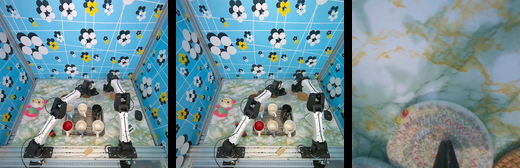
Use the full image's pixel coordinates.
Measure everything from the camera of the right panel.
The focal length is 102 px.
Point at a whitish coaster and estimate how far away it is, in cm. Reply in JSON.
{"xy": [424, 133], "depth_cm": 9.6}
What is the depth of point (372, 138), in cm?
11.3
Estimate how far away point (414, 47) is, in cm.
8.8
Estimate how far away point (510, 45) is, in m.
0.08
